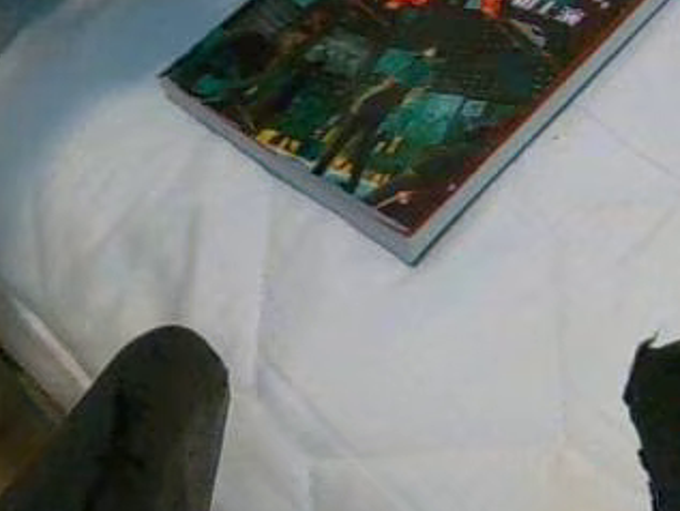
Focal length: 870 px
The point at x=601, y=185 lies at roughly 29.6 cm from the camera.
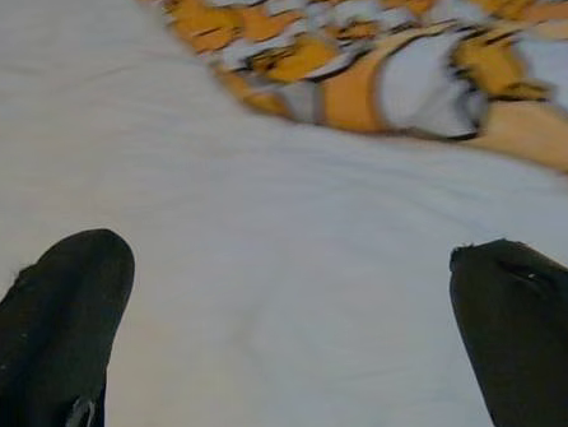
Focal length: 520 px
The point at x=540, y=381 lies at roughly 7.6 cm from the camera.
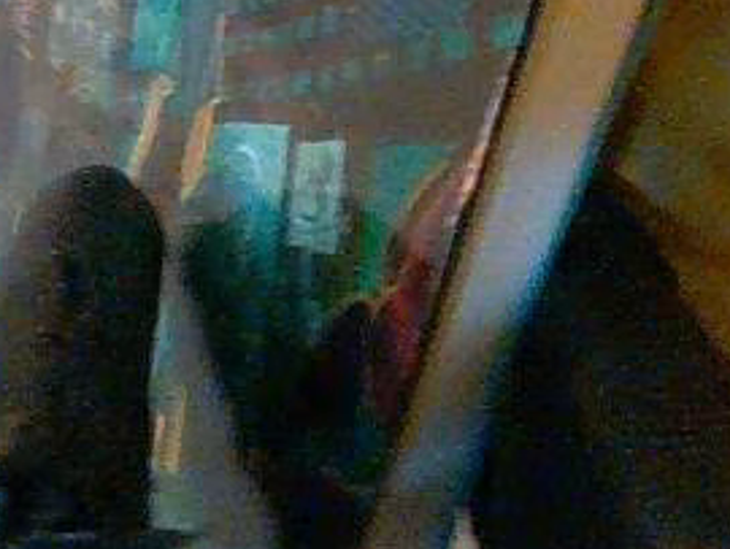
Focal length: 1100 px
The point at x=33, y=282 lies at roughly 7.4 cm from the camera.
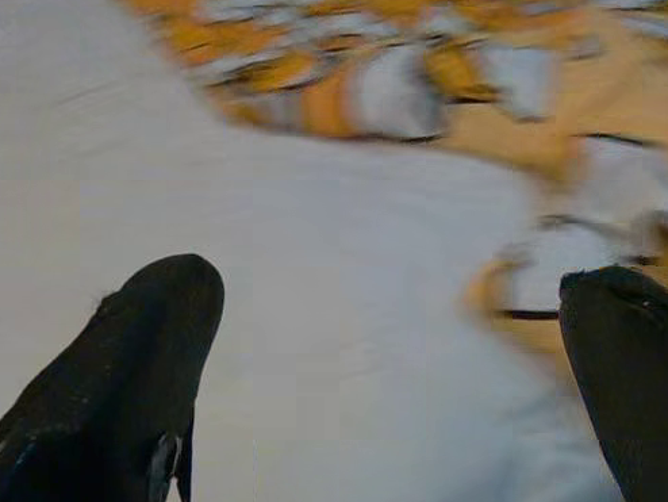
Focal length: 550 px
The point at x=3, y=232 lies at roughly 45.2 cm from the camera.
